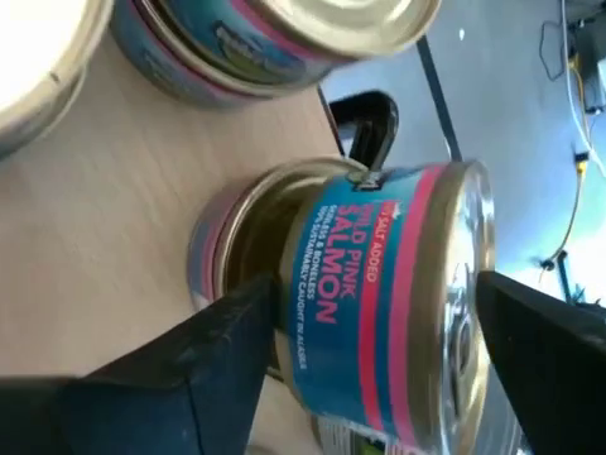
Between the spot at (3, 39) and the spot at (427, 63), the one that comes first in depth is the spot at (3, 39).
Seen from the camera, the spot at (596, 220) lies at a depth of 226.1cm.
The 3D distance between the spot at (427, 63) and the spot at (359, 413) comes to 155.7cm.
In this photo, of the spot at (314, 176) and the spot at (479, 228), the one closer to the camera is the spot at (479, 228).
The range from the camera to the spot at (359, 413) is 10.0cm.
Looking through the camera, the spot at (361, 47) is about 10.8cm away.
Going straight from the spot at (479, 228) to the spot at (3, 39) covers 10.9cm.
